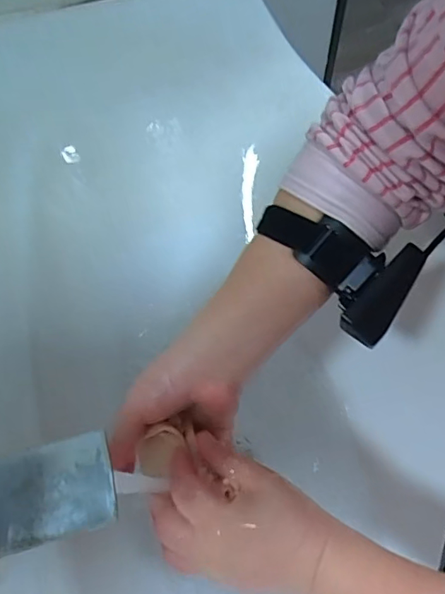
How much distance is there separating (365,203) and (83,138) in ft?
1.042

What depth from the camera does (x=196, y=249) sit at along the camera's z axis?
21.57 inches

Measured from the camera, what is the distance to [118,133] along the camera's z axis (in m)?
0.517

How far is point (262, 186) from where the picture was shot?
0.551 m

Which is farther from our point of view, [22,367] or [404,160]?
[22,367]

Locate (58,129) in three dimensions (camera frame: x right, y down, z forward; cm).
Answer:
(-15.8, -16.1, 50.1)

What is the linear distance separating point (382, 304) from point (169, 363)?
14.7 cm

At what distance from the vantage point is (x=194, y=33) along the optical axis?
1.759 ft

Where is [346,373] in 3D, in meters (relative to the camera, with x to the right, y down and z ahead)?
(0.122, 0.075, 0.484)

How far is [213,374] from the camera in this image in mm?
340

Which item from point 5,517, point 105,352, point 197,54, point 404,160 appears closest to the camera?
point 5,517

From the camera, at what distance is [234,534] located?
288 mm

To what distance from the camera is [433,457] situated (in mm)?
425

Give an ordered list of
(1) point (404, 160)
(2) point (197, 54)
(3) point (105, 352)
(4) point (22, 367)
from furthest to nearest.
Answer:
(2) point (197, 54)
(3) point (105, 352)
(4) point (22, 367)
(1) point (404, 160)

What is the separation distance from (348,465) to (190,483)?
0.206m

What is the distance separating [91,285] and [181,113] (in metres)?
0.199

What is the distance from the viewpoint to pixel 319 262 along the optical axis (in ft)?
1.032

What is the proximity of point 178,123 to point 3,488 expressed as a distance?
408 millimetres

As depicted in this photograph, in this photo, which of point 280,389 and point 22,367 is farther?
point 280,389

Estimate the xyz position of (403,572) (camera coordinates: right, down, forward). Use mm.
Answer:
(99, 151, 269)

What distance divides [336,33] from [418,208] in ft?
1.650

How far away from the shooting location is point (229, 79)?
52.9 cm

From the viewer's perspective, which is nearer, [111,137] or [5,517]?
[5,517]
